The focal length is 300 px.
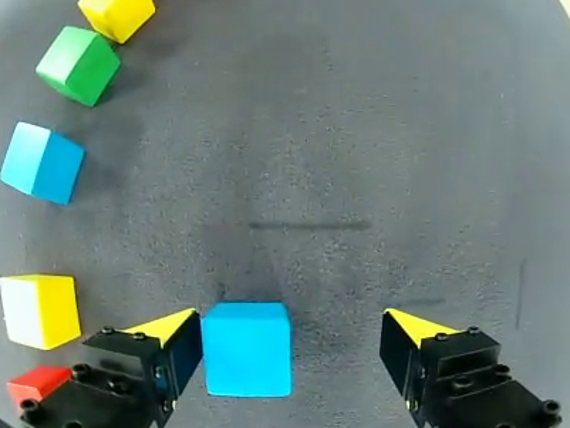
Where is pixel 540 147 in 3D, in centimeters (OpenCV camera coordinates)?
(16.1, -4.2, 13.5)

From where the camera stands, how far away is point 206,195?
0.13m

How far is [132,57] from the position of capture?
133mm

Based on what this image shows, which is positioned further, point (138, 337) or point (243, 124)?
point (243, 124)

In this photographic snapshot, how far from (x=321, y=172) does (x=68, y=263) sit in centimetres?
13.2

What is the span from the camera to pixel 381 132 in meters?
0.13

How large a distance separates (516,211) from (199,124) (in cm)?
17.1

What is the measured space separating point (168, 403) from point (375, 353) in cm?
9.1

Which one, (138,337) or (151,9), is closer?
(138,337)

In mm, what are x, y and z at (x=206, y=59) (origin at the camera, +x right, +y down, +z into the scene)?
(-40, -77, 133)

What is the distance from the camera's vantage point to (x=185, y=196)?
126 millimetres

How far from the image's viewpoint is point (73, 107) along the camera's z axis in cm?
12.9

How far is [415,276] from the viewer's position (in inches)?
4.92

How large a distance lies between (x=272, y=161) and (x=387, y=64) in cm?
8.0

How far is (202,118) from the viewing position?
130 millimetres

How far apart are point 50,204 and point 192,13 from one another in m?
0.13

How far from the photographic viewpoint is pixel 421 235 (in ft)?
0.42

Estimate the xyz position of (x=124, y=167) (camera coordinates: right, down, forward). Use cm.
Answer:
(-7.6, -2.2, 12.6)

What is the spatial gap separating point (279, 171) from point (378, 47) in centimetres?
8.8

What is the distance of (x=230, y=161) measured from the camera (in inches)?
5.05
